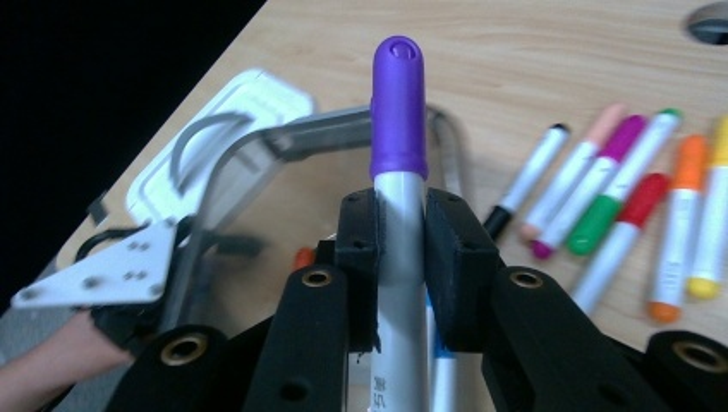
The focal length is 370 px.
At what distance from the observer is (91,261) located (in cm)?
23.3

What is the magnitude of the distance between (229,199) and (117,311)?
0.372ft

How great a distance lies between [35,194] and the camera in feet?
2.339

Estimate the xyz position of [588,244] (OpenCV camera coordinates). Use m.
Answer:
(0.152, 0.026, 0.251)

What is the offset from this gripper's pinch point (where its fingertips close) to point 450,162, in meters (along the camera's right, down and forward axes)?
(0.035, -0.028, 0.075)

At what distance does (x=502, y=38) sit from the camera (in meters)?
0.377

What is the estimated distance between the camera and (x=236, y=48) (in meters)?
0.546

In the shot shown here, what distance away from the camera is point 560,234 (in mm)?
261

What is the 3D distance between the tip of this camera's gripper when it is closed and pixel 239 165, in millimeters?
170

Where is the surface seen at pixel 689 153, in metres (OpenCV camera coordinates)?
(0.223, -0.036, 0.253)

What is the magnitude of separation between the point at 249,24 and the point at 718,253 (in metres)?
0.596

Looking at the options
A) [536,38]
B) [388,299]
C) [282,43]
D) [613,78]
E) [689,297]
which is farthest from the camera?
[282,43]

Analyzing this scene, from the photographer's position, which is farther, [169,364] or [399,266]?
[399,266]

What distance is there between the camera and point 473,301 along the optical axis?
0.246 ft

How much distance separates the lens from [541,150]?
29.4cm

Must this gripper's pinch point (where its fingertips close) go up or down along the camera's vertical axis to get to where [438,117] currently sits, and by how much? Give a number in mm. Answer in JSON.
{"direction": "up", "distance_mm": 54}

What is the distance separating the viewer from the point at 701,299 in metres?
0.228

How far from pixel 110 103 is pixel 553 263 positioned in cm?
72.9

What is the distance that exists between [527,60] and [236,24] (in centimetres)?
50.0

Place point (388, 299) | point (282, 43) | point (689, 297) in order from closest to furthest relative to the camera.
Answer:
point (388, 299) < point (689, 297) < point (282, 43)

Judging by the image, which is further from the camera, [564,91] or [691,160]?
[564,91]

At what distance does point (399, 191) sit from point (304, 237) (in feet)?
0.873

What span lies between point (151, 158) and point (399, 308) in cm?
50.6

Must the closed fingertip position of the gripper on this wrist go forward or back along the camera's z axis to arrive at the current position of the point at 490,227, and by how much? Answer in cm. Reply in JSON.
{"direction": "forward", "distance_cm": 16.7}

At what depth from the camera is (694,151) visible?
0.828ft

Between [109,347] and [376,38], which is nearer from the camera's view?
[109,347]

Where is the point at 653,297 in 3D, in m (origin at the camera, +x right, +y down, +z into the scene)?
(0.179, 0.057, 0.228)
